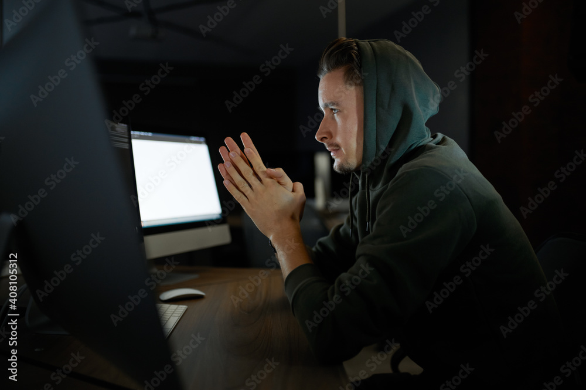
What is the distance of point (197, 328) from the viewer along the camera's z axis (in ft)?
2.83

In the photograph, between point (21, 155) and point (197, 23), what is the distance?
4.37 m

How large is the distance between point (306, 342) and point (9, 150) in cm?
63

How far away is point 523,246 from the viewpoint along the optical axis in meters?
0.83

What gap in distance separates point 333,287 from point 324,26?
415 centimetres

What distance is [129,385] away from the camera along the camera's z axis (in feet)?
1.32

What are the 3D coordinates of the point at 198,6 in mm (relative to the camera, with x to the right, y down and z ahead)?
(-940, -1887, 3701)

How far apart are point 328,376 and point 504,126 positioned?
2.11 meters

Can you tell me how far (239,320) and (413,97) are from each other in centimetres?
71

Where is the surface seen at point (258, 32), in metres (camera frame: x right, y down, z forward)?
(-0.41, -1.94, 4.43)

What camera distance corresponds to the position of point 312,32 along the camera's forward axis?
14.7 ft

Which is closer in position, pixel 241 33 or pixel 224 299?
pixel 224 299

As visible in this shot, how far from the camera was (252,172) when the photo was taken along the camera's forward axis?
3.29 ft

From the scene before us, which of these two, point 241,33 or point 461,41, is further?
point 241,33

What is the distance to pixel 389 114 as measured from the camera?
3.05 feet

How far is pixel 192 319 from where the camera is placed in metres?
0.92

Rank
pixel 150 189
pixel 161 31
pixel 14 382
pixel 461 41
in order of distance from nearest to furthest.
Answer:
pixel 14 382 → pixel 150 189 → pixel 461 41 → pixel 161 31

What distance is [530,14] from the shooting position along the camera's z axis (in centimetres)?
203

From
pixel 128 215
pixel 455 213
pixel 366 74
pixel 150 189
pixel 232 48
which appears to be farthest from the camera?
pixel 232 48

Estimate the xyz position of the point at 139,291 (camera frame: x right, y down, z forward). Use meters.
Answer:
(-0.12, 0.08, 0.29)

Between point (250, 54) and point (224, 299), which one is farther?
point (250, 54)

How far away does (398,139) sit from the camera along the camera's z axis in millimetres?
931

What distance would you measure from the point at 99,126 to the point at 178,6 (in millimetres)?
3543
